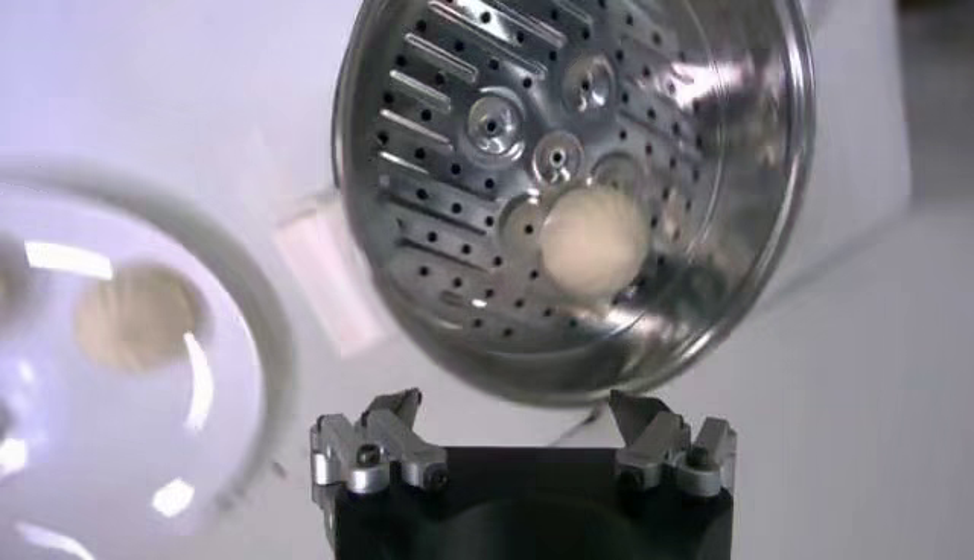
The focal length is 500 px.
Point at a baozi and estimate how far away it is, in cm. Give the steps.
Pixel: (594, 236)
Opposite edges: (545, 217), (640, 265)
Apparent span = sqrt((640 - 545)^2 + (265 - 217)^2) = 106 px
True span: about 7.5 cm
Distance = focal length * true span / apparent span = 500 * 7.5 / 106 = 35.4 cm
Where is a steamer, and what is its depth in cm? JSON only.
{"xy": [458, 93], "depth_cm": 32.2}
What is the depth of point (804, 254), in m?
0.62
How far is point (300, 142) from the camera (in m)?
0.42
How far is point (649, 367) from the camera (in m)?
0.33
